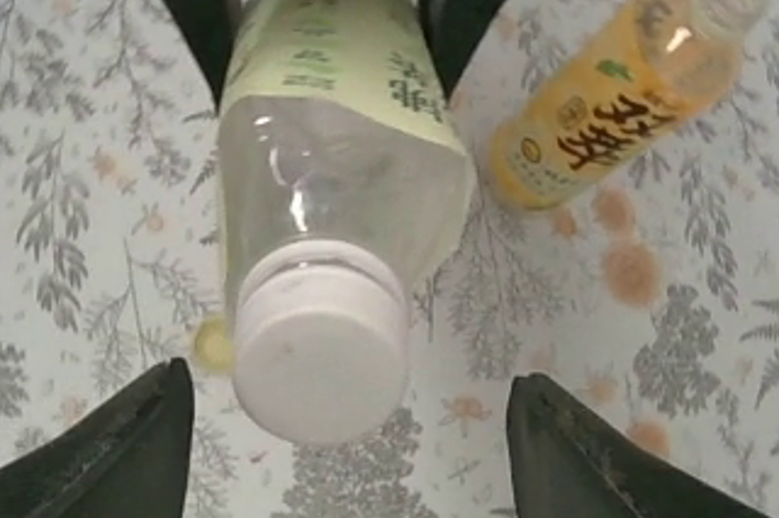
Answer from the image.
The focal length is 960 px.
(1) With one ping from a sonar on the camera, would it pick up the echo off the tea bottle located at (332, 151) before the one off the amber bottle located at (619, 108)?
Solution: Yes.
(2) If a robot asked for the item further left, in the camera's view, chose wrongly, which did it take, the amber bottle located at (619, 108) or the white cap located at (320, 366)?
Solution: The amber bottle.
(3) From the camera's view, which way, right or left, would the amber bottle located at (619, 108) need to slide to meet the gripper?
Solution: Left.
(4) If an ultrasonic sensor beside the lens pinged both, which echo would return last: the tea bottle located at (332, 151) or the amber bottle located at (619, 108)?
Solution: The amber bottle.
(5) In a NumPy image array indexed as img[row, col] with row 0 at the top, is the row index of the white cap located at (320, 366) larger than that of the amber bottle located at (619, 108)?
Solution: Yes.
